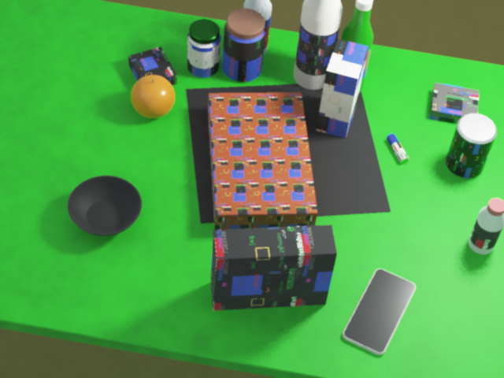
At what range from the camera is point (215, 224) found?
1860 millimetres

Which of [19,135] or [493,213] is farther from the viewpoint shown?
[19,135]

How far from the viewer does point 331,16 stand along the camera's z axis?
195.7 cm

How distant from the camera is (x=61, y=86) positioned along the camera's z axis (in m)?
2.069

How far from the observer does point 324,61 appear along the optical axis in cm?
204.4

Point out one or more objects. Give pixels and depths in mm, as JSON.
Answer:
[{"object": "box", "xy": [260, 161], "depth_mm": 1919}, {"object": "phone", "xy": [379, 312], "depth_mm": 1786}]

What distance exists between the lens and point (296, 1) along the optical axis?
3.645 m

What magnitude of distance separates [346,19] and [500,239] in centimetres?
183.4

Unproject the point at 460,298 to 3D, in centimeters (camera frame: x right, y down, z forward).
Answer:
(36.3, 19.0, 182.4)

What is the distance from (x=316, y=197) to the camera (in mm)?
1939

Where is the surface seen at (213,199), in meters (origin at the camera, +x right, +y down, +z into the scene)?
(-0.072, 0.020, 1.919)

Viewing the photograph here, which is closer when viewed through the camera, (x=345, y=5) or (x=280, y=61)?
(x=280, y=61)

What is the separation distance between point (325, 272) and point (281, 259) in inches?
3.48

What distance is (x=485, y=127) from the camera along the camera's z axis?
192.3 cm

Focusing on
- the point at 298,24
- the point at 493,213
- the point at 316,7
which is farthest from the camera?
the point at 298,24

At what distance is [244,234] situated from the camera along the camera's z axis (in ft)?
5.531

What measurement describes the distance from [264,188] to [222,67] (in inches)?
13.68

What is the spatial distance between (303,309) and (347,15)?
201.6 centimetres
